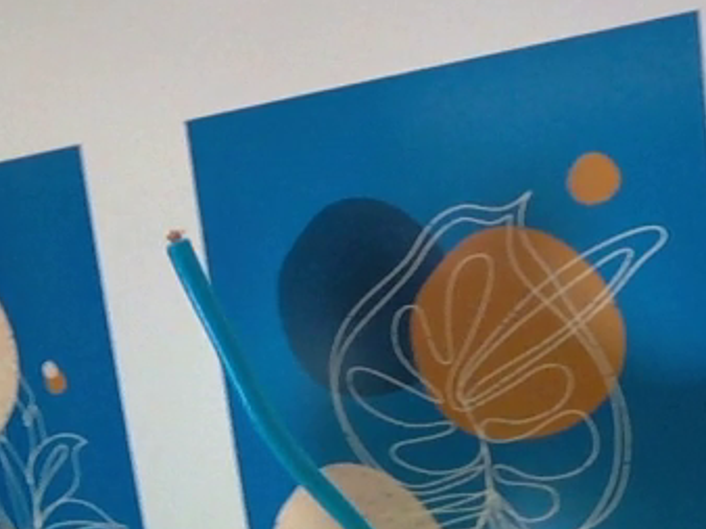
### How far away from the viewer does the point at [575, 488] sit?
58.7 centimeters.

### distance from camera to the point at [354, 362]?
66.5 centimeters.

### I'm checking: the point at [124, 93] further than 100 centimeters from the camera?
Nope.

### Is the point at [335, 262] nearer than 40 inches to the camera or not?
Yep.

